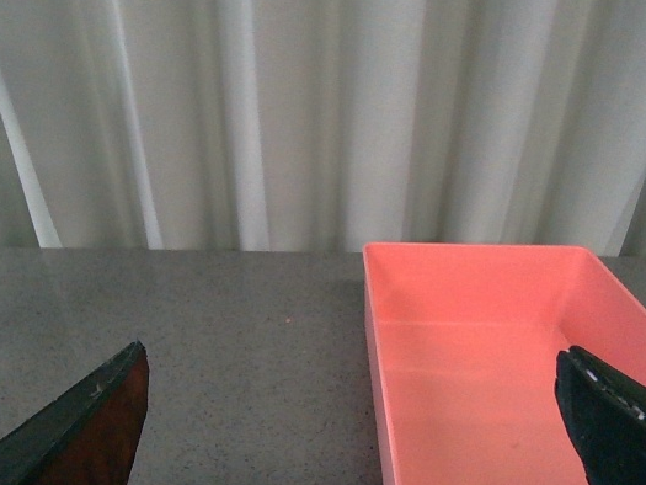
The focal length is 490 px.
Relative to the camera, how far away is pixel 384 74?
594 millimetres

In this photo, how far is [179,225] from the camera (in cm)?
71.5

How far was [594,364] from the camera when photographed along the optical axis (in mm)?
91

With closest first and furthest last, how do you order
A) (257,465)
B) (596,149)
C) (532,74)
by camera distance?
(257,465) < (532,74) < (596,149)

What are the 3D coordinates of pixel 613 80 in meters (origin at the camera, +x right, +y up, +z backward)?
(0.356, 0.199, -0.613)

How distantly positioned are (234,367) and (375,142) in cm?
33.6

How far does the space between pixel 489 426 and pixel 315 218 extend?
0.388m

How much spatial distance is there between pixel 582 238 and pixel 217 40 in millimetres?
575

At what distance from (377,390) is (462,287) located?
7.83 inches

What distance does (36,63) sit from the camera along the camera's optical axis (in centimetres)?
59.3

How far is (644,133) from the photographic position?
612 millimetres

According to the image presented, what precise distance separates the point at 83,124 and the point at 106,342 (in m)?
0.313

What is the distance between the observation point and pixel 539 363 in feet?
1.694

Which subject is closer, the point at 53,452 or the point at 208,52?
the point at 53,452

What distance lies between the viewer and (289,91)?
0.612 m

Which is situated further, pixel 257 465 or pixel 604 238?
pixel 604 238

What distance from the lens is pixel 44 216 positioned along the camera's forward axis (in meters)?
0.691

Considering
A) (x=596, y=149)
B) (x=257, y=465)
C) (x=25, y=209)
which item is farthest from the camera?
(x=25, y=209)

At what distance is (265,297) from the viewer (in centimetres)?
61.6

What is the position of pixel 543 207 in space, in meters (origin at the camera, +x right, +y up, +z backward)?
(0.328, 0.052, -0.740)

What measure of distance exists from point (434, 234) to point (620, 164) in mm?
260

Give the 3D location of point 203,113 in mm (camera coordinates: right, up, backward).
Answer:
(-162, 174, -660)

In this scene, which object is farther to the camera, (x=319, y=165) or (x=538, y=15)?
(x=319, y=165)
